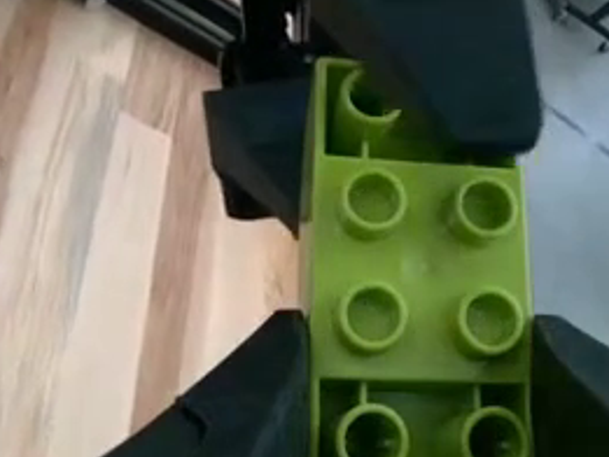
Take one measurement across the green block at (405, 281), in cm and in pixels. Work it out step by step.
Real size ~ 3.1 cm
Opposite edges: (304, 284), (528, 279)
Size in pixels = sqrt((528 - 304)**2 + (284 - 279)**2) = 224 px
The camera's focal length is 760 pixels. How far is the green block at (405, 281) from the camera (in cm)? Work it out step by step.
Distance from the camera = focal length * real size / size in pixels = 760 * 3.1 / 224 = 10.5 cm
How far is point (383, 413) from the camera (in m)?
0.10
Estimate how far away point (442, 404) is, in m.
0.10
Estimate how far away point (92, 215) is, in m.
0.48
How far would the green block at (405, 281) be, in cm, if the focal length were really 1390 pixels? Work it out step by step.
Distance from the camera = focal length * real size / size in pixels = 1390 * 3.1 / 224 = 19.2 cm
